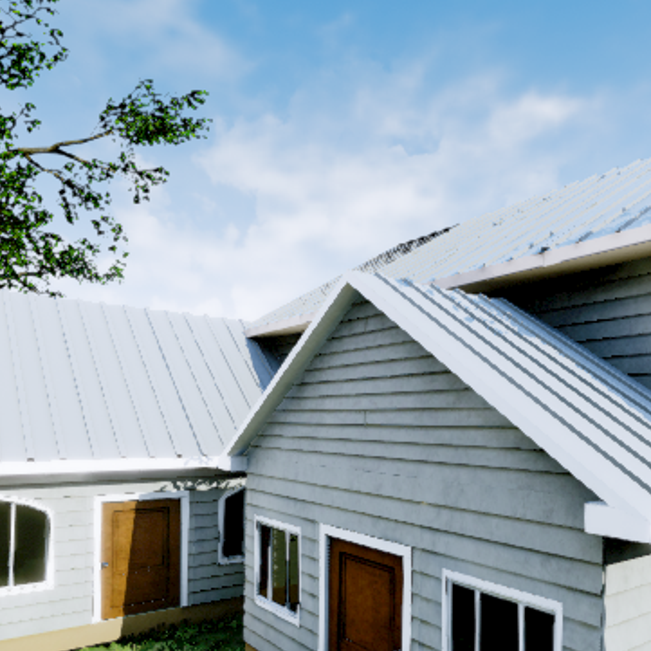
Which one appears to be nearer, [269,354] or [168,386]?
[168,386]

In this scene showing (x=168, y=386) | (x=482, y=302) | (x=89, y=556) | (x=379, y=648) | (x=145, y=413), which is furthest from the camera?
(x=168, y=386)

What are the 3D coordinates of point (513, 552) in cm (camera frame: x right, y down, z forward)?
(171, 207, 496)

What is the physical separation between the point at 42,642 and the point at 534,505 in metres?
8.60

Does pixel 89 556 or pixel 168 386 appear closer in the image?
pixel 89 556

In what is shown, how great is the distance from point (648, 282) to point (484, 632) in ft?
15.8

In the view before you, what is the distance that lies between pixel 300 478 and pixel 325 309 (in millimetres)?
2420

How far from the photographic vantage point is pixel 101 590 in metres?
9.62

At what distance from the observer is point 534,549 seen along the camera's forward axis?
4784 mm

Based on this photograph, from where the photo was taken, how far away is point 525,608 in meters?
4.83

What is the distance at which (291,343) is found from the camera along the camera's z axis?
557 inches

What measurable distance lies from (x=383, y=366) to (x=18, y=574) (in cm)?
711

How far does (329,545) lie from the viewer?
23.8 ft

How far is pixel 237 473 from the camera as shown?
37.4 feet

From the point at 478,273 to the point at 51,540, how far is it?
26.9 feet

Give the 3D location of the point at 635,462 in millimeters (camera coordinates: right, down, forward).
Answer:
(2612, 1166, 4725)

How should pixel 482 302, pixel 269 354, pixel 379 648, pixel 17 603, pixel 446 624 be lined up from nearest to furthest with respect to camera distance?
pixel 446 624 → pixel 379 648 → pixel 482 302 → pixel 17 603 → pixel 269 354

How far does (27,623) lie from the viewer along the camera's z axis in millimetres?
8861

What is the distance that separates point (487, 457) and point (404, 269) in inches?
281

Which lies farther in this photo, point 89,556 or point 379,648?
point 89,556

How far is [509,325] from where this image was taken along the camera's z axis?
7.29 m

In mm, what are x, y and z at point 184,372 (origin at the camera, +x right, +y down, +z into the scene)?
(-3044, 1075, 12497)

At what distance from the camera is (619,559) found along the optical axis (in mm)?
4401
